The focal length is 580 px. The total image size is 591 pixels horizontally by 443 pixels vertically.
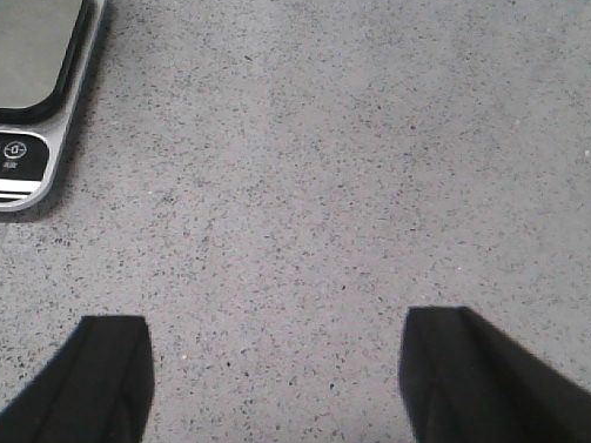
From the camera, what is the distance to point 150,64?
39.7 centimetres

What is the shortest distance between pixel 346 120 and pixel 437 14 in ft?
0.476

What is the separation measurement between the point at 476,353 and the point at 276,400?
202 millimetres

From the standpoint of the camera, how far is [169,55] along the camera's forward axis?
1.325 feet

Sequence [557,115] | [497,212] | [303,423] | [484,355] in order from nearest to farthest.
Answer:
[484,355]
[303,423]
[497,212]
[557,115]

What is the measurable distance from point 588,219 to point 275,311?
0.203 metres

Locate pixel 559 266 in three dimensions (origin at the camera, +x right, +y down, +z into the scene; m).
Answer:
(0.151, 0.025, 0.344)

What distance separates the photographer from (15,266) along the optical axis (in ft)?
0.994

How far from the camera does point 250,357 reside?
0.959 feet

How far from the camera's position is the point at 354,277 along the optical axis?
0.324 metres

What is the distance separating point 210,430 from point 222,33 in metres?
0.282

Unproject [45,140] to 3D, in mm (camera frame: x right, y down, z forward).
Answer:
(-143, -46, 323)

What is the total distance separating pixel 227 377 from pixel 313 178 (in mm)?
134

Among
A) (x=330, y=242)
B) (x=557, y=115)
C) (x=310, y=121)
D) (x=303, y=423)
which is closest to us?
(x=303, y=423)

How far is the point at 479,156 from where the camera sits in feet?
1.260

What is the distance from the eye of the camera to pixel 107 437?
7.6 centimetres

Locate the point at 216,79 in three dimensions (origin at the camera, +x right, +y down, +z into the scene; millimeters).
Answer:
(-55, -99, 397)

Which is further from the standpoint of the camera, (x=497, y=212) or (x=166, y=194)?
(x=497, y=212)

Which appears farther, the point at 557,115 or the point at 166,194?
the point at 557,115

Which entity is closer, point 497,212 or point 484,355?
point 484,355

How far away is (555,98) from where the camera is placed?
423mm

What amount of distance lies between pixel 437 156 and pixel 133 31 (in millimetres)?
235

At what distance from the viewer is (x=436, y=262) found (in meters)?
0.336
